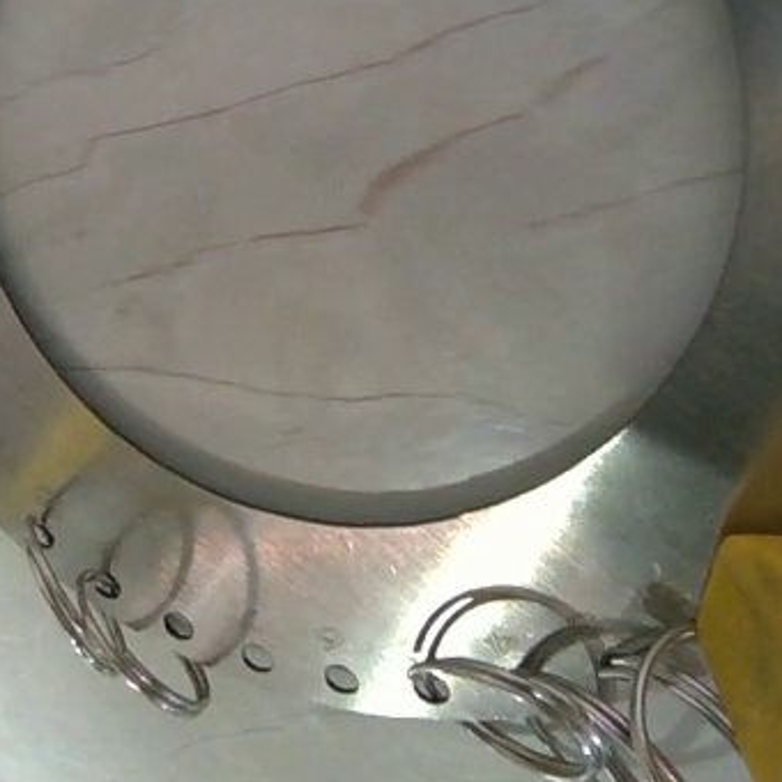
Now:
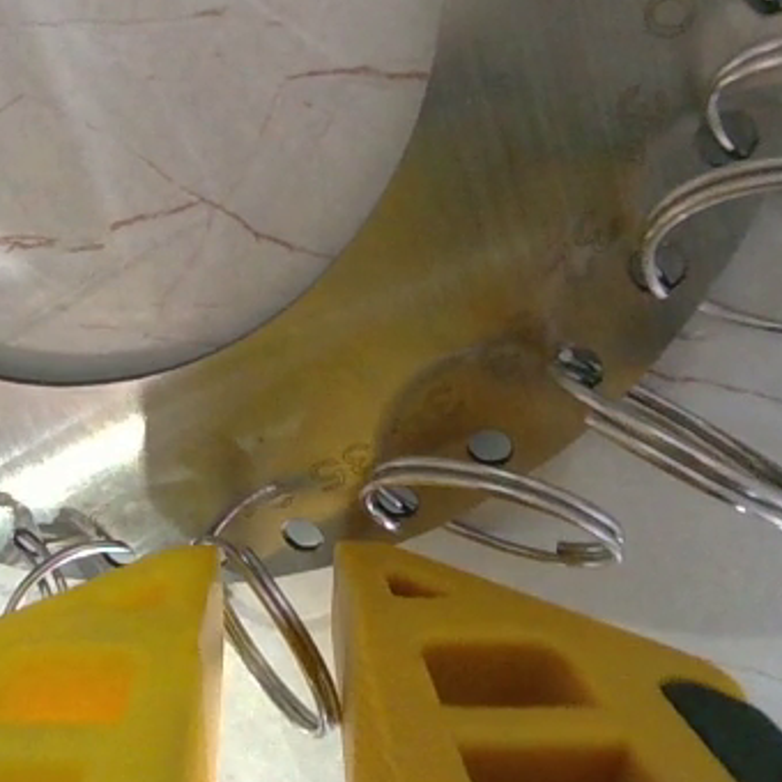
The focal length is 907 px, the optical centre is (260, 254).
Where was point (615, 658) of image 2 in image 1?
on the gripper
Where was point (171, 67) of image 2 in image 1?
out of view
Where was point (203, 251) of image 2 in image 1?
out of view
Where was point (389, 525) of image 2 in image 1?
moved
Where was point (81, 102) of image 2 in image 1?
out of view
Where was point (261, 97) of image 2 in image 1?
out of view
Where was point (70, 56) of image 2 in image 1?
out of view
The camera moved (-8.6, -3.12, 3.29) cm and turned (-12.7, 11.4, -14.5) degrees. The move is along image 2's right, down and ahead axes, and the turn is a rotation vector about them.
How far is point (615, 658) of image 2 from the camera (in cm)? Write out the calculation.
Same point in image 1: it moves with the camera, so can't triangulate
Estimated depth ≈ 6.6 cm
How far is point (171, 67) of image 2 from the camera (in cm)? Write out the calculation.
Same point in image 1: out of view, so can't triangulate
Estimated depth ≈ 8.0 cm
